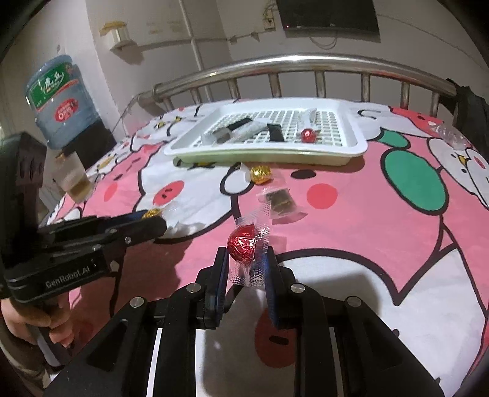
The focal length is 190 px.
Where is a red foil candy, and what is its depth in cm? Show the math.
Position in the image: (241, 242)
Edge pixels: (238, 262), (244, 225)
Apparent span = √((244 - 238)² + (262 - 225)²) = 37 px
Real span ≈ 2.3 cm
Depth = focal length × real span / apparent span = 190 × 2.3 / 37 = 11.8 cm
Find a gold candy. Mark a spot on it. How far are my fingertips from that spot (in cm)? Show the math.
Where the fingertips would meet: pixel (244, 256), depth ≈ 12.9 cm
Gold candy: pixel (260, 174), depth ≈ 22.1 cm
Forward = object depth - fingertip depth = 22.1 - 12.9 = 9.2 cm
Right of the fingertips ≈ 2.0 cm
Down from the fingertips ≈ -7.2 cm
Total distance = √(forward² + right² + down²) = √(9.2² + 2.0² + (-7.2)²) = 11.9 cm
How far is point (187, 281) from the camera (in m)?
0.156
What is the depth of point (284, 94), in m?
1.366
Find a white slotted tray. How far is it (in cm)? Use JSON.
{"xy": [340, 141], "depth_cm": 24.8}
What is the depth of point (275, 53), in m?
1.126
